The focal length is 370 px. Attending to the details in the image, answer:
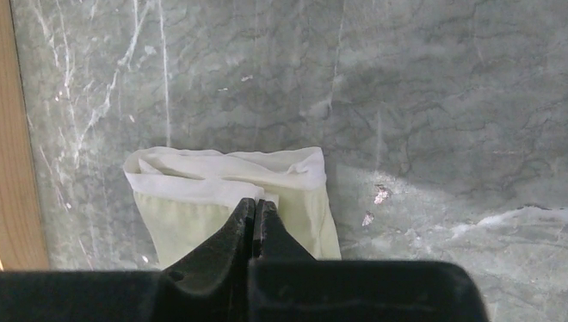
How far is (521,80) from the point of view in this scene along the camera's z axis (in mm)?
115

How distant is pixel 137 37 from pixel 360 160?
0.14 meters

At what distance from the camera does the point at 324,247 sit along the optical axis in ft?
0.58

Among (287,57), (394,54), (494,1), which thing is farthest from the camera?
(287,57)

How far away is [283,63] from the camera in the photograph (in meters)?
0.16

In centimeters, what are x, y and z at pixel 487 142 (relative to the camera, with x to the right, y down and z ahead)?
(6.8, -0.6, 12.7)

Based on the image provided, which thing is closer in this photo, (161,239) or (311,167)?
(311,167)

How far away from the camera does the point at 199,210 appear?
209 millimetres

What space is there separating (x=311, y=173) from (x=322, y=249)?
3.9cm

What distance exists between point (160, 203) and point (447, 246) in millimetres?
155

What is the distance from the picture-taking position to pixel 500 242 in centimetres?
13.8

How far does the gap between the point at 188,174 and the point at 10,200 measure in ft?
0.91

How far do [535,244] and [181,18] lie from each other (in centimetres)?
17.7

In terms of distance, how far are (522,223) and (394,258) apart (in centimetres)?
5.8

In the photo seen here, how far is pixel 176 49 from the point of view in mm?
190

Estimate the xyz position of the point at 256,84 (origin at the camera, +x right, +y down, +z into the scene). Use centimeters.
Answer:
(-1.3, -3.5, 17.1)

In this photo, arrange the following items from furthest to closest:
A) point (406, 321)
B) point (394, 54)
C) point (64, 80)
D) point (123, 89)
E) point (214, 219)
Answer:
point (64, 80) > point (123, 89) > point (214, 219) > point (394, 54) > point (406, 321)

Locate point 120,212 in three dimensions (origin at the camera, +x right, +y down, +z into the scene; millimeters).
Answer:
(-134, 42, 299)

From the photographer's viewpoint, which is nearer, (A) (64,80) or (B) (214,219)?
(B) (214,219)

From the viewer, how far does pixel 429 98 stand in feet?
0.43

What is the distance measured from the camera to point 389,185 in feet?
0.51

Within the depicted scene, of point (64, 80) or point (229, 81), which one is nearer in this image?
point (229, 81)

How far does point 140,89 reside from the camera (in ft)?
0.72
